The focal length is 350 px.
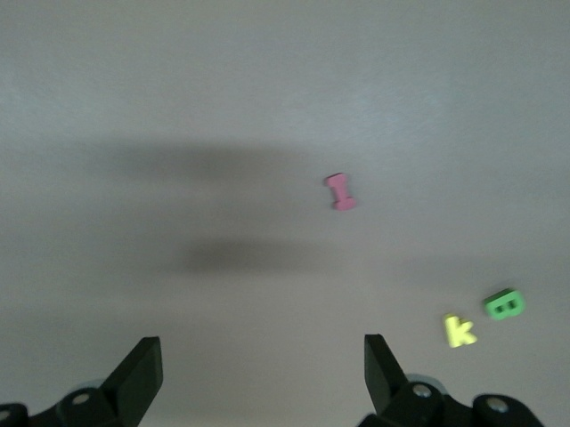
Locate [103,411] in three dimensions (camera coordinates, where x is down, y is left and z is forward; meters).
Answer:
(0.055, 0.052, 0.096)

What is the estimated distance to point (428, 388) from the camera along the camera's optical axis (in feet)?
0.342

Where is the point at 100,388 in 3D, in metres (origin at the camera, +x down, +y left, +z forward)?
(0.056, 0.061, 0.111)

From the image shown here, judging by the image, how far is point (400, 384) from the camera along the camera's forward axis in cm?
11.1

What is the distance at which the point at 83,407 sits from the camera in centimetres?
9.8

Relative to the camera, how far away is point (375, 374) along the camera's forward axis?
0.428ft

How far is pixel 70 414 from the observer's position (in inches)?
3.76

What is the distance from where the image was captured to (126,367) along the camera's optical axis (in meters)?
0.121

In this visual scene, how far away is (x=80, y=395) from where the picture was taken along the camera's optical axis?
103 mm

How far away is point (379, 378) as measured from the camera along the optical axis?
0.123 m

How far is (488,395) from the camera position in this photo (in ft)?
0.331
